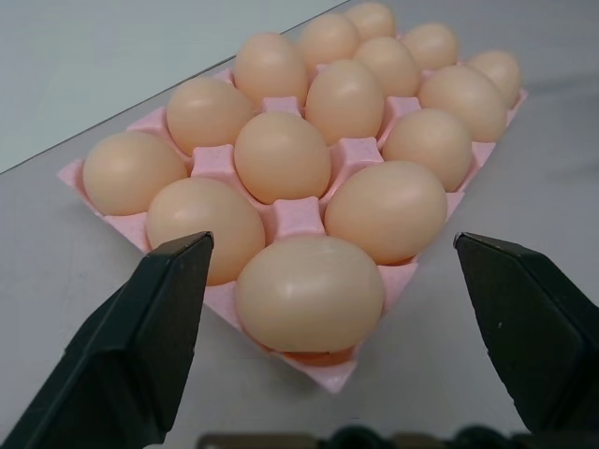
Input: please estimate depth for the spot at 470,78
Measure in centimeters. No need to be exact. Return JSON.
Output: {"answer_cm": 18}
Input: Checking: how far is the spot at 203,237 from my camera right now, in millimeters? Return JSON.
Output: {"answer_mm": 98}
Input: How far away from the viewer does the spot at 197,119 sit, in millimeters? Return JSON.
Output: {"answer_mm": 154}
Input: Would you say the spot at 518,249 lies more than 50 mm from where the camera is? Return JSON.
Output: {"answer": true}
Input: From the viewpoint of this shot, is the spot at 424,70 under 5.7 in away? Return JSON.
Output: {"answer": false}
